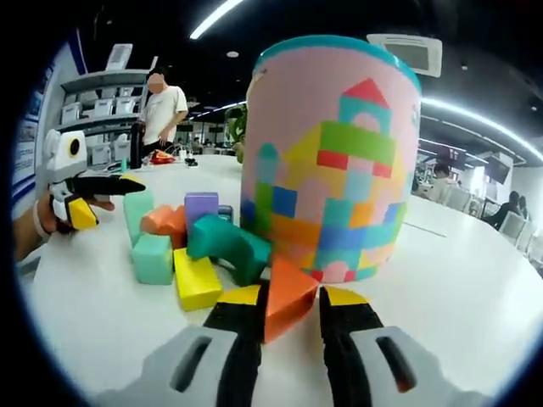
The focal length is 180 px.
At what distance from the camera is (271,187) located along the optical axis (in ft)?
0.437

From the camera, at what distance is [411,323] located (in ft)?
0.299

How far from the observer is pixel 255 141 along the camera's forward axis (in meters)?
0.140

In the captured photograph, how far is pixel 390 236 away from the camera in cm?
14.4

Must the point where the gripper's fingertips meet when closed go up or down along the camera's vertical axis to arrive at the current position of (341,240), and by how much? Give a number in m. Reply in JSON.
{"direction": "up", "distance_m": 0.031}

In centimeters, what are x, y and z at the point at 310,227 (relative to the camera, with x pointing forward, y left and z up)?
(12.6, -1.7, -1.5)

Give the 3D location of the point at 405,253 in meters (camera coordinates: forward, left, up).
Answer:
(0.196, -0.162, -0.064)

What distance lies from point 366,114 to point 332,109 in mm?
23

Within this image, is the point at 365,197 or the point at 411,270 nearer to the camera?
the point at 365,197

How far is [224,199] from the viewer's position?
0.326 metres

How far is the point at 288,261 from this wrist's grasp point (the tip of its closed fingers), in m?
0.018

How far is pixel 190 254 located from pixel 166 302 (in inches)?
1.71

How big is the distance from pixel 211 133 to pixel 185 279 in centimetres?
619.9

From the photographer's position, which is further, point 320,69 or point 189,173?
point 189,173

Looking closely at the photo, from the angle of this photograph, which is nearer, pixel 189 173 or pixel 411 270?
pixel 411 270

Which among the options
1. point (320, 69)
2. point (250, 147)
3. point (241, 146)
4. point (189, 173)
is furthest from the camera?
point (241, 146)

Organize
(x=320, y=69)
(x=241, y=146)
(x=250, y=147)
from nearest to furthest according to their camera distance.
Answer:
(x=320, y=69) → (x=250, y=147) → (x=241, y=146)

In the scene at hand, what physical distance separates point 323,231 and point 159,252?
12.1cm

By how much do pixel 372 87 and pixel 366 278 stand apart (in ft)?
0.533

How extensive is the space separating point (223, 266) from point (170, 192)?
0.909ft

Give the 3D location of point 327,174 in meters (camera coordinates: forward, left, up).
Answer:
(0.113, -0.027, 0.021)

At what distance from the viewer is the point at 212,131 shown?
5.221m

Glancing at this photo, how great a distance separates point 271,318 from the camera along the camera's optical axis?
0.250 feet

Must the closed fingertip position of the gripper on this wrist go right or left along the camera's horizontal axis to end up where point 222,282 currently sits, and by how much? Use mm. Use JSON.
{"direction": "left", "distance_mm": 62}

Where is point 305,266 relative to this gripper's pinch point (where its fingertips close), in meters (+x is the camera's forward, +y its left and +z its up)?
(0.009, -0.004, 0.008)

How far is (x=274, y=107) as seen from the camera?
0.118m

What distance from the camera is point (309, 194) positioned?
119mm
